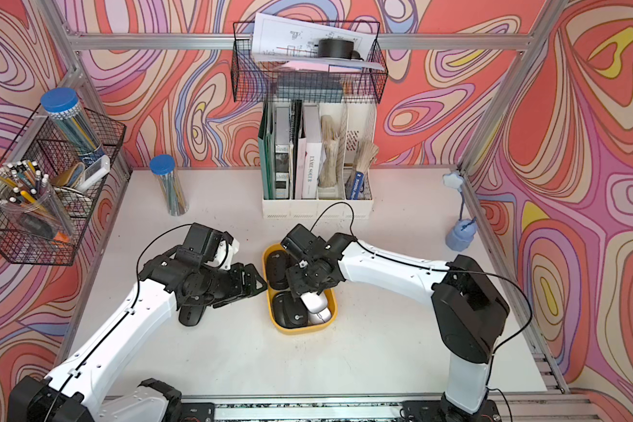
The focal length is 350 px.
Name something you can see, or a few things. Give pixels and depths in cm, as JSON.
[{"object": "blue lid tube in basket", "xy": [62, 105], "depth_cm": 70.6}, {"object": "green folder", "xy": [267, 140], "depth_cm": 88.3}, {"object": "black tape roll", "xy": [328, 48], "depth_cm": 84.0}, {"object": "white papers in basket", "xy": [273, 36], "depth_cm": 86.9}, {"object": "clear pen holder cup", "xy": [22, 187], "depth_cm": 61.2}]
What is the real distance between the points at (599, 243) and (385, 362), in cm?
52.1
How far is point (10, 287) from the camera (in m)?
0.743
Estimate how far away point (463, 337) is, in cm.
48.3
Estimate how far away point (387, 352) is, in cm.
85.8
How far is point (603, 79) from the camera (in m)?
0.731
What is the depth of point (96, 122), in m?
0.856
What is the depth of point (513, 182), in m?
1.016
